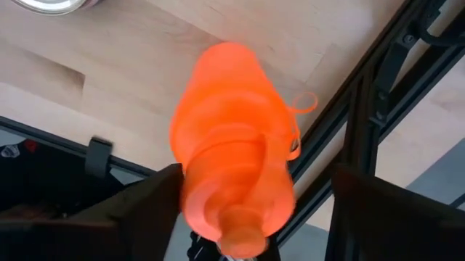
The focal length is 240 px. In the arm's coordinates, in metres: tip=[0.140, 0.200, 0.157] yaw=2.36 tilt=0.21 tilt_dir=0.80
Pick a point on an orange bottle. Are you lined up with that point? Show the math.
Orange bottle: pixel (232, 138)
Where the gripper would land: (256, 171)
Offset right in the image ≈ -0.011 m
Offset up in the image ≈ 0.016 m
Image right, in the arm's axes = (cos(yaw), sin(yaw)) = (cos(2.36), sin(2.36)) = (-0.710, 0.704)
Image up, in the arm's axes = (-sin(yaw), cos(yaw)) = (-0.704, -0.710)
Move = offset right × image right + offset up × image up = -0.011 × (-0.710, 0.704) + 0.016 × (-0.704, -0.710) = (-0.003, -0.019) m
Target = tip + move = (0.140, 0.200) + (-0.003, -0.019) = (0.137, 0.181) m
Distance to move = √((-0.003)² + (-0.019)²) = 0.019 m
Lined up (within 0.02 m)? 0.019 < 0.02, so yes
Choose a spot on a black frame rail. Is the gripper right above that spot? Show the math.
Black frame rail: pixel (354, 138)
Where the gripper would land: (256, 171)
Offset right in the image ≈ 0.095 m
Offset up in the image ≈ -0.041 m (measured in the arm's xy plane; from this camera angle, the point appears above the landing spot)
Image right, in the arm's axes = (cos(yaw), sin(yaw)) = (cos(2.36), sin(2.36)) = (-0.710, 0.704)
Image up, in the arm's axes = (-sin(yaw), cos(yaw)) = (-0.704, -0.710)
Move = offset right × image right + offset up × image up = 0.095 × (-0.710, 0.704) + (-0.041) × (-0.704, -0.710) = (-0.039, 0.096) m
Target = tip + move = (0.140, 0.200) + (-0.039, 0.096) = (0.101, 0.296) m
Distance to move = √((-0.039)² + 0.096²) = 0.104 m
Lined up (within 0.02 m)? 0.104 ≥ 0.02, so no
